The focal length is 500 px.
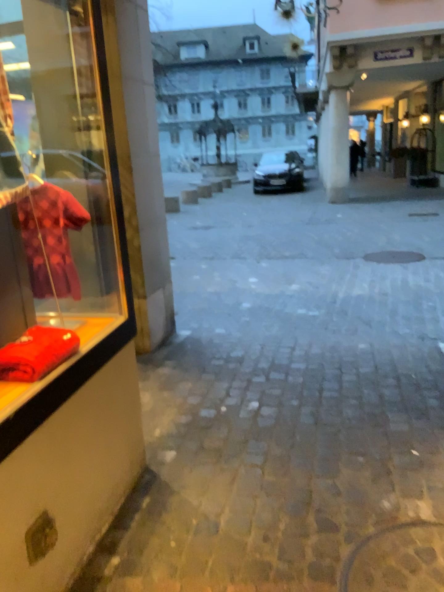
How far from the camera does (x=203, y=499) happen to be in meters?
1.91

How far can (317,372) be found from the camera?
116 inches

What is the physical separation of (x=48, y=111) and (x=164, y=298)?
1.44 m

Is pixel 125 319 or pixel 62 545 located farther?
pixel 125 319

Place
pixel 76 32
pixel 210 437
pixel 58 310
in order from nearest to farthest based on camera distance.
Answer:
pixel 58 310 < pixel 210 437 < pixel 76 32

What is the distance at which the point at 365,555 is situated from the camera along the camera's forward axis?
1607 millimetres

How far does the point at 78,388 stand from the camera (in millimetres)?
1589

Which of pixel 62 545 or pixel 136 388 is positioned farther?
pixel 136 388

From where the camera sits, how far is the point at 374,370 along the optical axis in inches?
116

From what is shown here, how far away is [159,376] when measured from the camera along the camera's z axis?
2996 millimetres

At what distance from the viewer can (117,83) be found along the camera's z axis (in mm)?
2902

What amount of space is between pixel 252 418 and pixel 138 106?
1955 mm

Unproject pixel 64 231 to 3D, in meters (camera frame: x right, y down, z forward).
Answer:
(-0.62, -0.23, 1.97)

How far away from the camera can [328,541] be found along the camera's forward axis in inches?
65.8

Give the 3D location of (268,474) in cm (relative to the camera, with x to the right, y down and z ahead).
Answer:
(19, 76, 203)

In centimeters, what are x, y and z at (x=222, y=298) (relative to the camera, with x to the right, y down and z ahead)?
(1, 8, 459)

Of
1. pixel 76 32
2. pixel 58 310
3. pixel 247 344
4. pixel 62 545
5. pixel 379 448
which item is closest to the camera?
pixel 62 545

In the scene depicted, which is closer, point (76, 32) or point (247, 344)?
point (76, 32)

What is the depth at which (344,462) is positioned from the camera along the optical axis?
2.07m

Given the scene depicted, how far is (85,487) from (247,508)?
0.60 meters

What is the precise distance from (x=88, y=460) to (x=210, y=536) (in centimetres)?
50

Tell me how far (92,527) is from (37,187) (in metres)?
1.20

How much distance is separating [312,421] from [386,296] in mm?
2340
